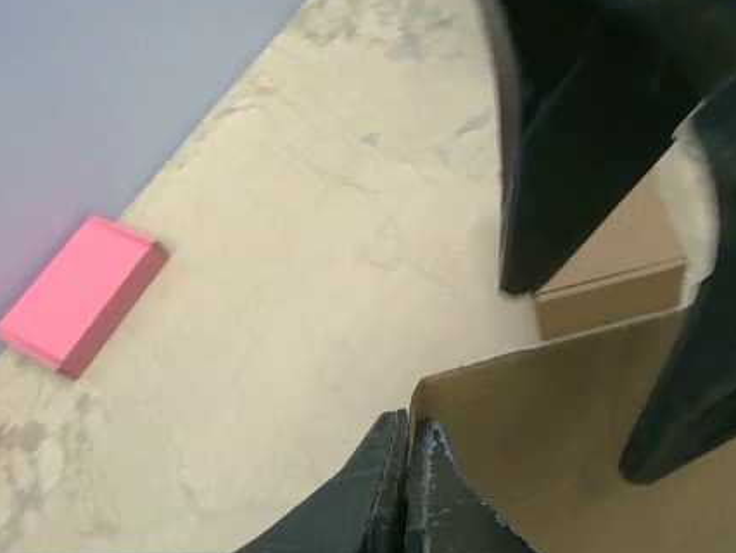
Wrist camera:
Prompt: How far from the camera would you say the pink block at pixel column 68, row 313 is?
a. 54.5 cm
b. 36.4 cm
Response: a.

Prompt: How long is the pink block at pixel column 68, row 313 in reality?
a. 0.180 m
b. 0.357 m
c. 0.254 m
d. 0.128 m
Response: d.

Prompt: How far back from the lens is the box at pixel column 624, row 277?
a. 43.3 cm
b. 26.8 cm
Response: a.

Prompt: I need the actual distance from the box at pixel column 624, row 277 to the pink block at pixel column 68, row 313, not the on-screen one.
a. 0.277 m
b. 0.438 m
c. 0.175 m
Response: b.

